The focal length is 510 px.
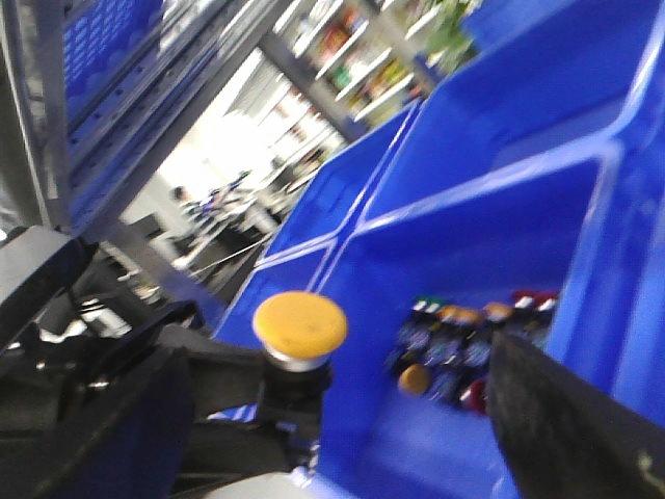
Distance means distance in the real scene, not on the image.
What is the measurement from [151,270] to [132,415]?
1.046 m

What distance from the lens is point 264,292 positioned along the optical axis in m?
1.130

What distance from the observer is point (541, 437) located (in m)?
0.091

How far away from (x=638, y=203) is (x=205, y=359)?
315 mm

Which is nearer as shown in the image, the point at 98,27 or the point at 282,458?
the point at 282,458

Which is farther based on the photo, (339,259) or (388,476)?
(339,259)

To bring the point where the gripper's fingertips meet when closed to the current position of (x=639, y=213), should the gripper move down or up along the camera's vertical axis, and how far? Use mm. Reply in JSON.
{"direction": "up", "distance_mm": 49}

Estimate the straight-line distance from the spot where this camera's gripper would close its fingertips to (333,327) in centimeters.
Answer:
8.6

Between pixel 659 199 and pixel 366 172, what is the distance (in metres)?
0.785

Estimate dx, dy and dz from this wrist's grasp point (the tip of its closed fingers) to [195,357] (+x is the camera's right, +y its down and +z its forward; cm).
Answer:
(-6.8, 2.6, 13.3)

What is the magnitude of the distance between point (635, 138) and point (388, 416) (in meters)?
0.457

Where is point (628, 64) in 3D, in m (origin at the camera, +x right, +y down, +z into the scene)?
(0.387, -0.223, 0.668)

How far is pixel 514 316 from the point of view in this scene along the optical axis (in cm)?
56.4

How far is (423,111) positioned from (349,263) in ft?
0.955

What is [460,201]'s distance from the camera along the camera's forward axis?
53.4 cm

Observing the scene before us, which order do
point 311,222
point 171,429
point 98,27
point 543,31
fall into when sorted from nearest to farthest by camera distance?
point 171,429 < point 98,27 < point 543,31 < point 311,222

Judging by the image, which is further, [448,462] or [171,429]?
[448,462]

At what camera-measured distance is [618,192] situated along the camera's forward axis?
360mm

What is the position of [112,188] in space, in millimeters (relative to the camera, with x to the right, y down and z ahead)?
(-421, -95, 1001)

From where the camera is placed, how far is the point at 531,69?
0.744 m

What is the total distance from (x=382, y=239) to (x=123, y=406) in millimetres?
615

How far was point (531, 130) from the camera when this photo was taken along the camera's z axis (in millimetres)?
833

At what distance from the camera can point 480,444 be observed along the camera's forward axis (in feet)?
1.747

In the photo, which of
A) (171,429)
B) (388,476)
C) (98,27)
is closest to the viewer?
(171,429)

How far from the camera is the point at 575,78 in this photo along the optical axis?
72.3 cm

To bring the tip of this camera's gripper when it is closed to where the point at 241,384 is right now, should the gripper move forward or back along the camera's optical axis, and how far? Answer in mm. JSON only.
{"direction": "forward", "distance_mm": 130}

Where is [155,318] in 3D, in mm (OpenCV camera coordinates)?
(-99, 46, 294)
